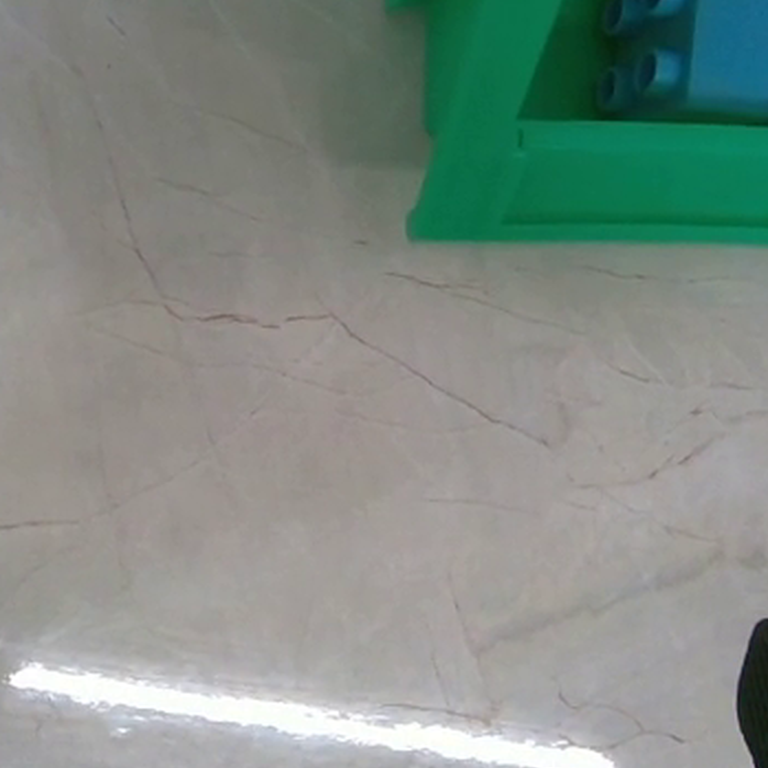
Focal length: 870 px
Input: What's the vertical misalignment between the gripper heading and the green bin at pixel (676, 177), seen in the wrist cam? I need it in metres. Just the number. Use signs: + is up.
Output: 0.03
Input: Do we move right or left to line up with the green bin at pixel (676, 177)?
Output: right
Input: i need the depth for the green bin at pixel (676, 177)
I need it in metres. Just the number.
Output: 0.16
